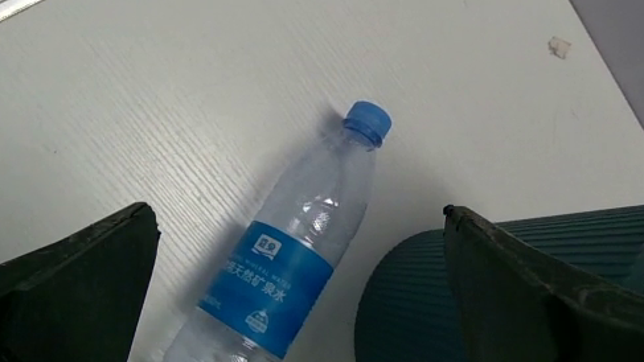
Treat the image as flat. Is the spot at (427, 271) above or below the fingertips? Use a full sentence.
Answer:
The spot at (427, 271) appears below the fingertips in the image.
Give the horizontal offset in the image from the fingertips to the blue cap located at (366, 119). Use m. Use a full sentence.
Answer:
The side-to-side move that centers the gripper on the blue cap located at (366, 119) is 0.039 m right.
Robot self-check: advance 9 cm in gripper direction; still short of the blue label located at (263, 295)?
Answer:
Nope
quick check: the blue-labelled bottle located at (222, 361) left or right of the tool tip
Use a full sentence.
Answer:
The blue-labelled bottle located at (222, 361) is positioned to the gripper's left.
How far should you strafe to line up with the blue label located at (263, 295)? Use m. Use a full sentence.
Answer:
The horizontal offset in the image from the tool tip to the blue label located at (263, 295) is 0.025 m left.
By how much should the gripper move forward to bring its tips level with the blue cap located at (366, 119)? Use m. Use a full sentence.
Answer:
The along-axis distance from the fingertips to the blue cap located at (366, 119) works out to 0.169 m.
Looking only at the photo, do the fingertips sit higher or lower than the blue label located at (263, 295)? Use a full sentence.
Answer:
The fingertips are higher in the photo.
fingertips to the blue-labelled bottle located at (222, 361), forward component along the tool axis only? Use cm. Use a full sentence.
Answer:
The gripper's remaining advance to be level with the blue-labelled bottle located at (222, 361) is 1.5 cm.
